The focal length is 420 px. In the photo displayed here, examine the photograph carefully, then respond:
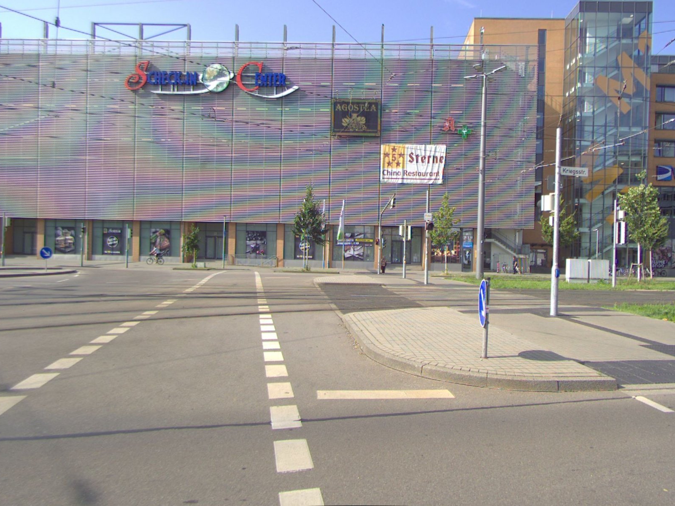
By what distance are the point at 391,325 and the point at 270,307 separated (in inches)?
147

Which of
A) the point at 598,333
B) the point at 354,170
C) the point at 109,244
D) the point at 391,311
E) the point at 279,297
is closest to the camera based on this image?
the point at 598,333

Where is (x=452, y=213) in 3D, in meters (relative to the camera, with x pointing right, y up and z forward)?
(12.28, 4.00, 43.77)

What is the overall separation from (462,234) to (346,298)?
34921mm

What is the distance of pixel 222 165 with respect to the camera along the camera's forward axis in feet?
151

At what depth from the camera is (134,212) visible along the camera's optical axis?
1846 inches

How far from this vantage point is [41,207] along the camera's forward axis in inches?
1892

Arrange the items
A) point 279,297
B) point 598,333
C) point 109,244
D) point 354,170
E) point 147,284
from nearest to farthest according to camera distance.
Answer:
point 598,333, point 279,297, point 147,284, point 354,170, point 109,244

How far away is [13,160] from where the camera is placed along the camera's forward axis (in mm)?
48090

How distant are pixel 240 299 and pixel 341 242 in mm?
34275

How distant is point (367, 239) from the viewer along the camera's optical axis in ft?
148

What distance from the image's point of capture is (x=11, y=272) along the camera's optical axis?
65.2ft

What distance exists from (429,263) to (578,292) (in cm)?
2862

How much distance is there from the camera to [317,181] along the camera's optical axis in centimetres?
4498

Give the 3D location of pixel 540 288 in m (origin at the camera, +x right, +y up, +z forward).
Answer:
(8.84, -1.49, 17.60)

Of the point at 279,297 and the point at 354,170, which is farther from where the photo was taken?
the point at 354,170

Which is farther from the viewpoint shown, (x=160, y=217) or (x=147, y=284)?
(x=160, y=217)

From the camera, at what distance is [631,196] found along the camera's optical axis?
81.6 ft

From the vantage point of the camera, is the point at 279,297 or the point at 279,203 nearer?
the point at 279,297

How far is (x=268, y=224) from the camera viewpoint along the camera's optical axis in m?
46.4

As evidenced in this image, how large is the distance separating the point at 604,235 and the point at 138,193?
5276cm

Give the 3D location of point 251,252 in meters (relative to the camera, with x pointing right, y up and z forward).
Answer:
(-9.42, 0.02, 46.25)

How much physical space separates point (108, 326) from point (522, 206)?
4985cm
